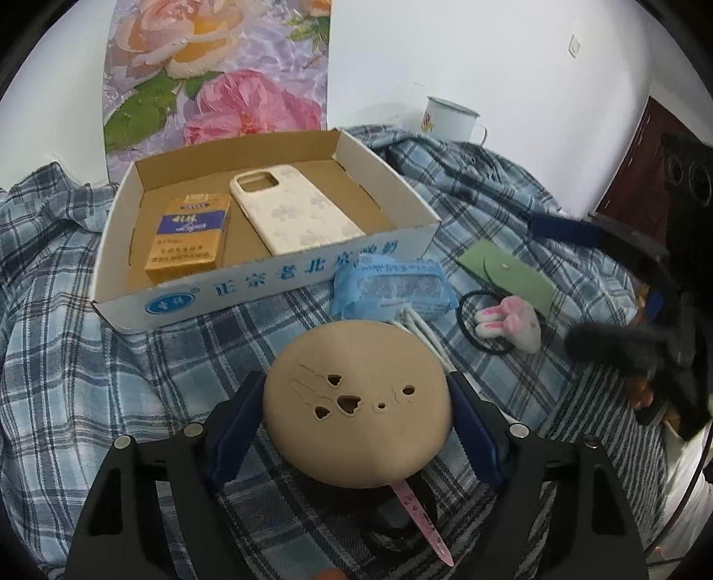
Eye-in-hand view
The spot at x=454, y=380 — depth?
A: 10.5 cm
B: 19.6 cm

A: 10.5 cm

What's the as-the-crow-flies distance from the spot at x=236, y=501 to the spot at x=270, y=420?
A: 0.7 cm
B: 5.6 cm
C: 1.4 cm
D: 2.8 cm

B: 5.6 cm

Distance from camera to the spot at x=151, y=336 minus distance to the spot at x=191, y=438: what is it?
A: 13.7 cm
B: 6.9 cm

B: 6.9 cm

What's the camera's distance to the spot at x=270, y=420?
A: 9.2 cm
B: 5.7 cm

A: 9.2 cm

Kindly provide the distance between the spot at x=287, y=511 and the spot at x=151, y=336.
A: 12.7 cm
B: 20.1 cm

A: 12.7 cm

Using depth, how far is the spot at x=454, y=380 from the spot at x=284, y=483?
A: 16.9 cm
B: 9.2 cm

B: 9.2 cm

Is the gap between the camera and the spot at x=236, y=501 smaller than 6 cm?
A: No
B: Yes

A: No

